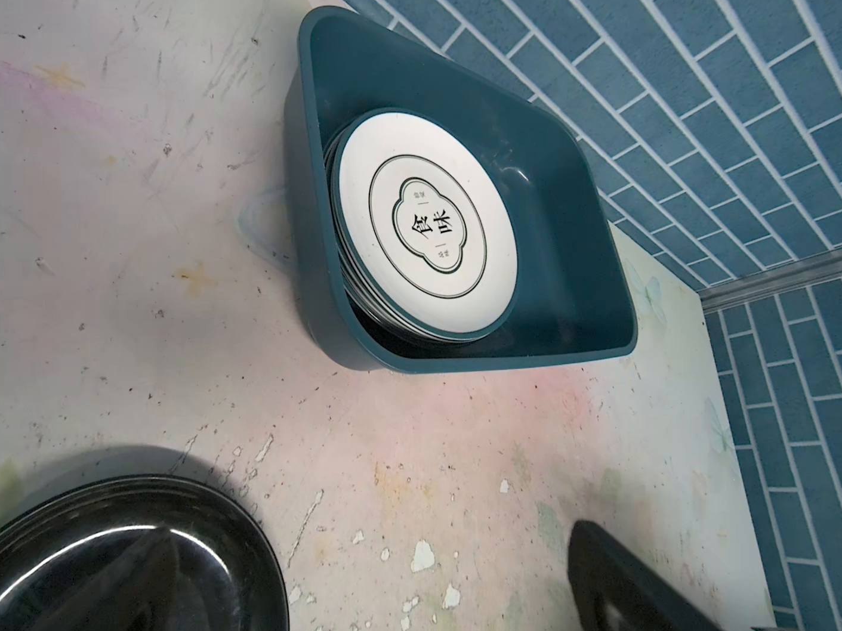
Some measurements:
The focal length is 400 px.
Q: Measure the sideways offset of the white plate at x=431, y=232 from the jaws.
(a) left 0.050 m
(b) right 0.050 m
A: (b) right 0.050 m
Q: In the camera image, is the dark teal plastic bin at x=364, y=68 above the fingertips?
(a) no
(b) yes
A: (b) yes
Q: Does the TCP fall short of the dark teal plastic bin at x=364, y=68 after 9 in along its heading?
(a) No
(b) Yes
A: (b) Yes
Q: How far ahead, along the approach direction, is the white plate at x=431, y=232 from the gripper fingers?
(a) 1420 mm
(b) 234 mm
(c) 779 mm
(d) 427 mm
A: (b) 234 mm
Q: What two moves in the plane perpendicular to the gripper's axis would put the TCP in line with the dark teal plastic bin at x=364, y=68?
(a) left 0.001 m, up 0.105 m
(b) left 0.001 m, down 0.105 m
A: (a) left 0.001 m, up 0.105 m
